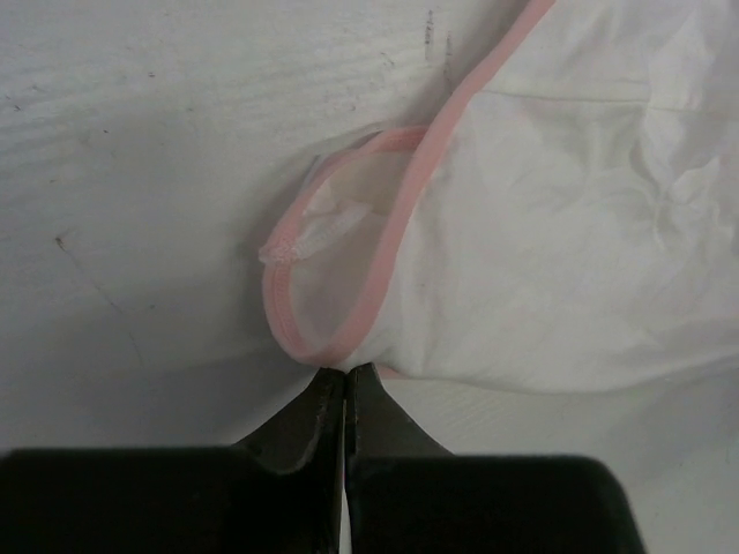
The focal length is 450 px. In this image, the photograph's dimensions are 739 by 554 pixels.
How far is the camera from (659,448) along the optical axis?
0.265 meters

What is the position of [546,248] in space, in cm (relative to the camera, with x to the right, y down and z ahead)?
(6.7, -1.3, 17.6)

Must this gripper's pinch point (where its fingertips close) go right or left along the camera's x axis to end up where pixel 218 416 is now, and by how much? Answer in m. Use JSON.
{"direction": "left", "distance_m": 0.043}

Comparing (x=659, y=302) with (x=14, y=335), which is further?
(x=659, y=302)

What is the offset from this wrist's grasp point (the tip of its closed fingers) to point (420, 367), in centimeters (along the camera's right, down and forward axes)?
(2.4, 0.6, 1.1)

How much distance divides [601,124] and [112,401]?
0.627 ft

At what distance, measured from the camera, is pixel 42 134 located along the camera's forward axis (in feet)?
0.354

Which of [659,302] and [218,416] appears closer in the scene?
[218,416]

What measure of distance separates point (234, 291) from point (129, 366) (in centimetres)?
3.7

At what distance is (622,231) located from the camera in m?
0.190

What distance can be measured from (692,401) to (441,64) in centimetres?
25.1

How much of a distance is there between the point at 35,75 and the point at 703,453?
382mm

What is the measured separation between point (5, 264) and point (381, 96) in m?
0.113

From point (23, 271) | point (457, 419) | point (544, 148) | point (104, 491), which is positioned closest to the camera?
point (104, 491)

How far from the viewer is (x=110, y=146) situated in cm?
11.4

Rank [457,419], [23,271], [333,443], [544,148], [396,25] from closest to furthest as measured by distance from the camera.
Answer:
[333,443] → [23,271] → [396,25] → [544,148] → [457,419]

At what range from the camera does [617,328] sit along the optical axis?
0.671 ft

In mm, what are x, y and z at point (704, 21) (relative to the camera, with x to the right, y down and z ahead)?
(135, -107, 184)

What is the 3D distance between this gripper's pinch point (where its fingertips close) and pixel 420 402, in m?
0.046

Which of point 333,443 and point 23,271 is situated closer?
point 333,443

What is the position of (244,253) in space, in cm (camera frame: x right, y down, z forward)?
(-4.0, -0.8, 13.5)

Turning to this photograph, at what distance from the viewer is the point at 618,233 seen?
0.189 meters

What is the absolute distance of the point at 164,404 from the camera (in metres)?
0.137

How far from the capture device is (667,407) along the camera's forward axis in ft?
0.842

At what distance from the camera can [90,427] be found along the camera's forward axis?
0.425 feet

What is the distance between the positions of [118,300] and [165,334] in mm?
16

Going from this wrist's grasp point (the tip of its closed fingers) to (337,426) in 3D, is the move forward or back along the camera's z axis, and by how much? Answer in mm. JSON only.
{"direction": "back", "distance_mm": 61}
